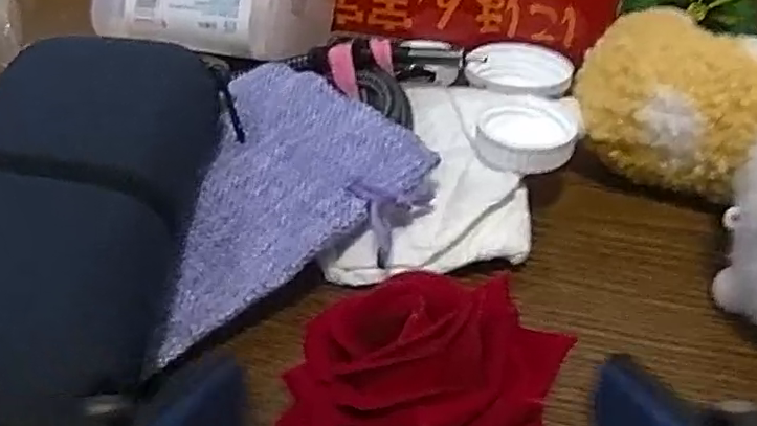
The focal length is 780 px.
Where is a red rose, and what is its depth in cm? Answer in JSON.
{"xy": [417, 388], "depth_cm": 14.1}
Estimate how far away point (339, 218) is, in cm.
19.8
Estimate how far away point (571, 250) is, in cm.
22.2
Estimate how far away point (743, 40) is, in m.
0.230
